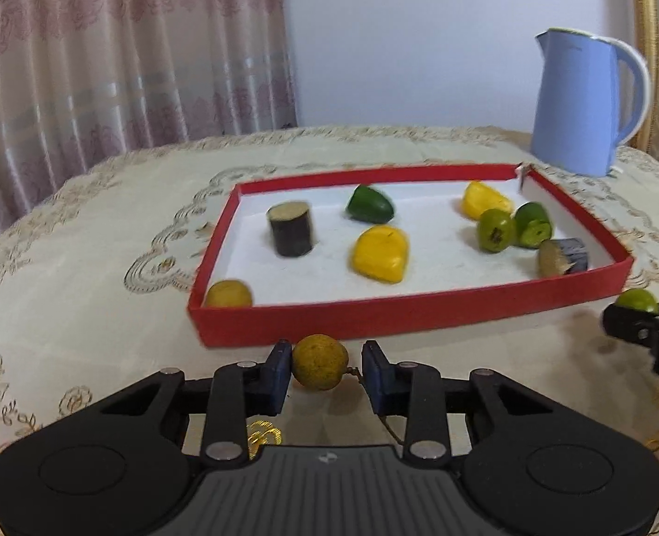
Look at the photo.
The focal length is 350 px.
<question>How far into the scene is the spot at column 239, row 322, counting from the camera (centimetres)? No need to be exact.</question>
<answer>18 centimetres</answer>
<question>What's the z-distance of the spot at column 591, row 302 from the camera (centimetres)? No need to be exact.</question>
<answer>20 centimetres</answer>
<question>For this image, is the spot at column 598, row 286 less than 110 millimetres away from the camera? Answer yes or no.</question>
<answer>No</answer>
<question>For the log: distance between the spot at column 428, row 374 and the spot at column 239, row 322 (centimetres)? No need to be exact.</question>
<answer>12 centimetres</answer>
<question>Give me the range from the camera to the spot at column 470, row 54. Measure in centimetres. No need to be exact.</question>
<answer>99 centimetres</answer>
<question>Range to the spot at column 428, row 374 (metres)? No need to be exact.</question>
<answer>0.09 metres</answer>
